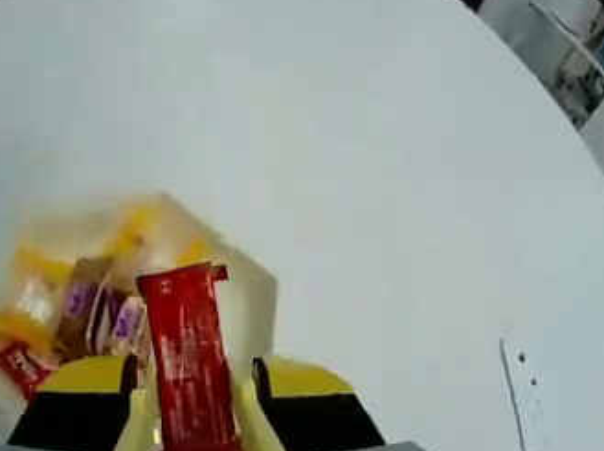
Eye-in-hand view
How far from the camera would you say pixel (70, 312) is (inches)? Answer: 8.8 inches
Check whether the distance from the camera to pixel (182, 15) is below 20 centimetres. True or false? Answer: false
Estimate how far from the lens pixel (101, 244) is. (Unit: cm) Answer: 26.9 centimetres
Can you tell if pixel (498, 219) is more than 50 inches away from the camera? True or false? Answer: false
